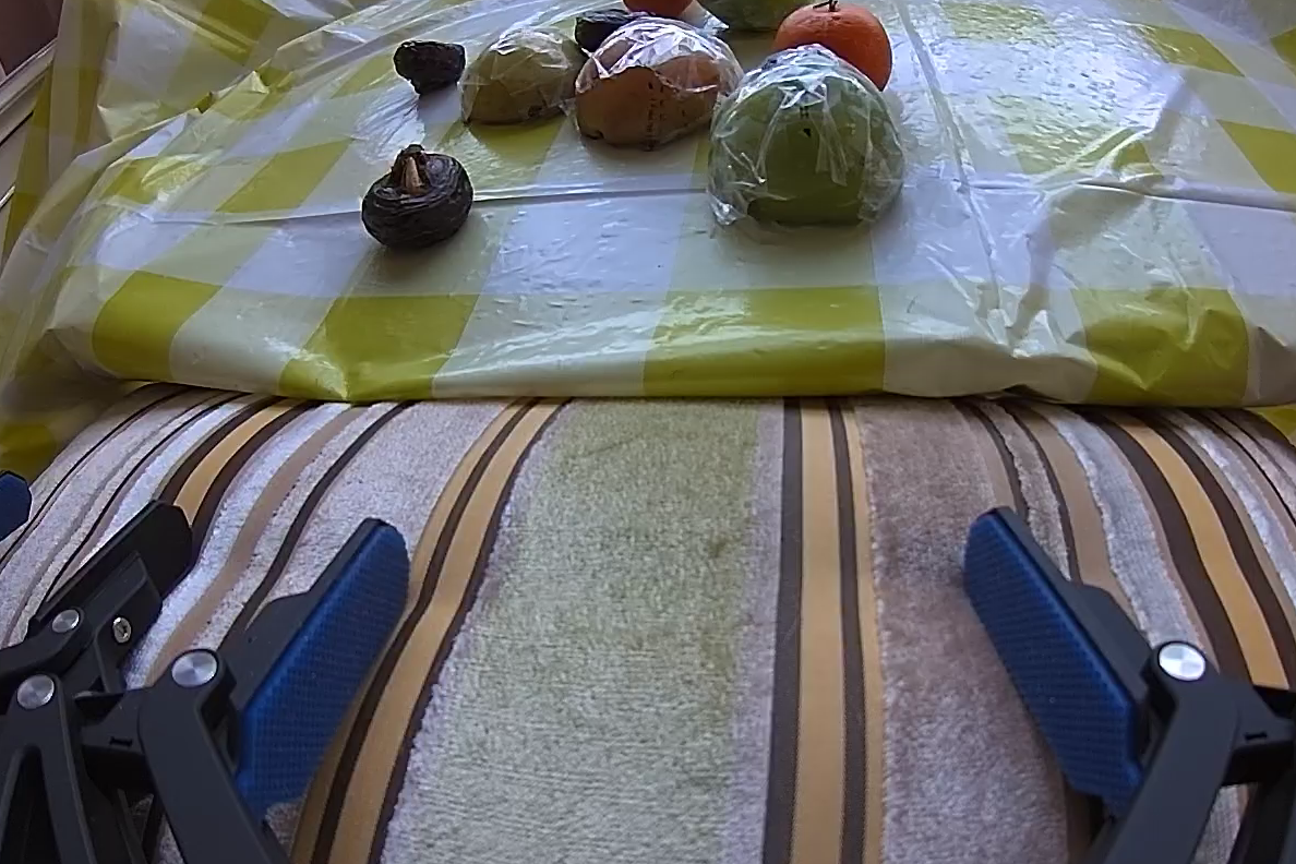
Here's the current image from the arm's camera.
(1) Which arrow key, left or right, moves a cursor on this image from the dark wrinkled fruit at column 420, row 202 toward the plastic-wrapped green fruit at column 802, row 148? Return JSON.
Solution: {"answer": "right"}
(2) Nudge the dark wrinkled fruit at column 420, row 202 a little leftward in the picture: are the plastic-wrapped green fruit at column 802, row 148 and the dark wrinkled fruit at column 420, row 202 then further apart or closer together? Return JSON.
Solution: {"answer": "further apart"}
